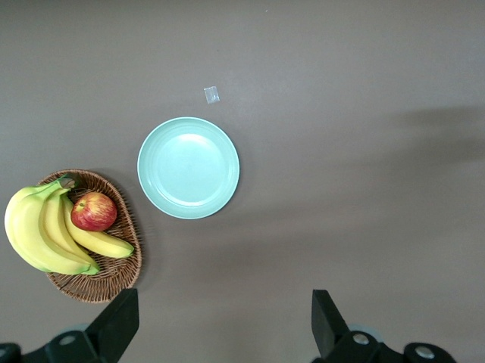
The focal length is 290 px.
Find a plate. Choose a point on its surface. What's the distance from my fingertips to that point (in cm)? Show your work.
Where the fingertips would meet: at (226, 295), depth ≈ 16.4 cm
Plate: at (187, 158), depth ≈ 58.1 cm
Ahead = object depth - fingertip depth = 58.1 - 16.4 = 41.7 cm
Right of the fingertips ≈ -10.3 cm
Down from the fingertips ≈ -11.4 cm
Straight-line distance = sqrt(ahead^2 + right^2 + down^2) = sqrt(41.7^2 + (-10.3)^2 + (-11.4)^2) = 44.4 cm
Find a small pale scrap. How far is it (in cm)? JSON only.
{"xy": [211, 92], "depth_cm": 56.9}
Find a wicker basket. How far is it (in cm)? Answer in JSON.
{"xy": [118, 274], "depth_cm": 61.1}
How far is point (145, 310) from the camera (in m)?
0.632
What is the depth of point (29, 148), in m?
0.591
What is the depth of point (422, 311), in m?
0.617
